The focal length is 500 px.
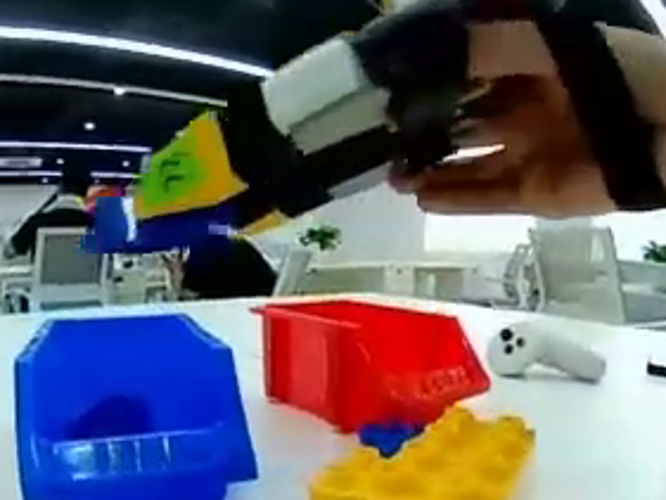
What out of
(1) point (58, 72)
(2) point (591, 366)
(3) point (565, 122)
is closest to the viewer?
(3) point (565, 122)

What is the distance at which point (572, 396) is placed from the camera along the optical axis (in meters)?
0.417

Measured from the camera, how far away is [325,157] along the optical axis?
21.4 cm

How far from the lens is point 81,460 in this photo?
7.27 inches

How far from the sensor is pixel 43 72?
412.0 cm

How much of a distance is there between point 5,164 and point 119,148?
5.205 feet

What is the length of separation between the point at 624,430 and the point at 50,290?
266.5 centimetres

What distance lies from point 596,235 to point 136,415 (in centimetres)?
159.3

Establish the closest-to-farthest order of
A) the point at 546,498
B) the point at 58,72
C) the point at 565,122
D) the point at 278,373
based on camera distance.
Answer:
the point at 565,122 < the point at 546,498 < the point at 278,373 < the point at 58,72

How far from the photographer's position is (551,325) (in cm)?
88.5

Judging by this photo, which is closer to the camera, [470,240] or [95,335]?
[95,335]

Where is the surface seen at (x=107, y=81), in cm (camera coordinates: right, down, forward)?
(-234.8, -176.1, 459.5)

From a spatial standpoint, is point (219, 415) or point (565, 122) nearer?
point (565, 122)

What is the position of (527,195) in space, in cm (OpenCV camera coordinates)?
(8.2, -2.5, 20.2)

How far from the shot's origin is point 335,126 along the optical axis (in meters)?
0.160

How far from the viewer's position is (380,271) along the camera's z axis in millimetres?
4411

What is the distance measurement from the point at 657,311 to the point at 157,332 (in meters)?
2.049

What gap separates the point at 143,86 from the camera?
481.9cm

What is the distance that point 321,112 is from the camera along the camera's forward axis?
152mm

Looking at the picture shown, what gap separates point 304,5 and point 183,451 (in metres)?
3.710

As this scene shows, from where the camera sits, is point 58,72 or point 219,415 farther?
point 58,72

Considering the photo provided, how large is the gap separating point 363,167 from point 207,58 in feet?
13.884

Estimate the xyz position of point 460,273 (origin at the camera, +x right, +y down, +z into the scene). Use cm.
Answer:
(120.2, 21.7, 461.2)
